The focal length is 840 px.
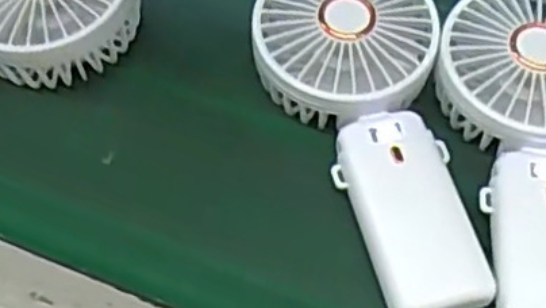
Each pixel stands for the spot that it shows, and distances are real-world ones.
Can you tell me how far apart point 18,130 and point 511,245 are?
9.54 inches

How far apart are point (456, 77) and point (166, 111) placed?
0.466 feet

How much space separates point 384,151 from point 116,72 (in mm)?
149

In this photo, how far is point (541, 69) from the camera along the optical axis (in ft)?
1.25

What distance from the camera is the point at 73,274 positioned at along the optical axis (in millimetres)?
364

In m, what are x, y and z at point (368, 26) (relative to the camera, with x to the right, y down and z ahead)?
(0.045, -0.060, 0.393)

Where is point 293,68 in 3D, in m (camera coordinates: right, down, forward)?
(0.010, -0.039, 0.382)

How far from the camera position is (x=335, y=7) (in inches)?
15.52

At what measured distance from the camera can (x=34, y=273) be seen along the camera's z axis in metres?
0.36

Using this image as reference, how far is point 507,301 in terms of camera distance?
0.34m

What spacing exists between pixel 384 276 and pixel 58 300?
0.452 ft

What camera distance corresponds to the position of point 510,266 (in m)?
0.35

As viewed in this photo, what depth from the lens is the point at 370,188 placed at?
1.185 ft

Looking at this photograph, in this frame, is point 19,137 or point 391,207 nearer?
point 391,207

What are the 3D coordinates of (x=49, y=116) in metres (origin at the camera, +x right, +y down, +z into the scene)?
(-0.112, -0.019, 0.421)

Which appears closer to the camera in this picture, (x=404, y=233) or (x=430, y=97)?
(x=404, y=233)

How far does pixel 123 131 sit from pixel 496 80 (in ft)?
0.59

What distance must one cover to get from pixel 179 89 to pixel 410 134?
12.2cm

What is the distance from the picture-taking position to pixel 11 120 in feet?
1.39

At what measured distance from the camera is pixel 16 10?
1.336 ft

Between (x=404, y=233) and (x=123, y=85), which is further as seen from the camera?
(x=123, y=85)
